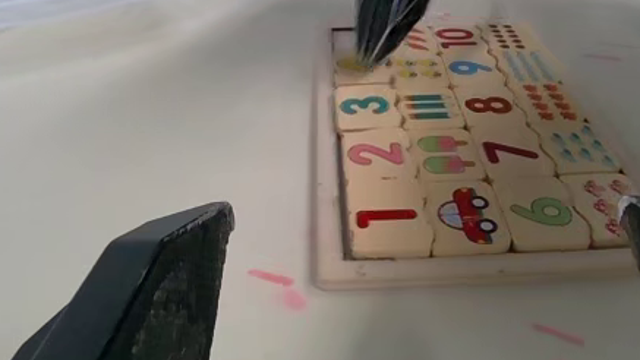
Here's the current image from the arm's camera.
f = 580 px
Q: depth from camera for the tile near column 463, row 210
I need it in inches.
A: I'd say 8.2in.
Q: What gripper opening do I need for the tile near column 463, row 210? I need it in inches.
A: Looks like 1.0in.
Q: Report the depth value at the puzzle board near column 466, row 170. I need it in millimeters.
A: I'd say 227mm.
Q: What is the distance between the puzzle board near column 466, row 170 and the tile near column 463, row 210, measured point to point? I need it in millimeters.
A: Estimated: 24mm.
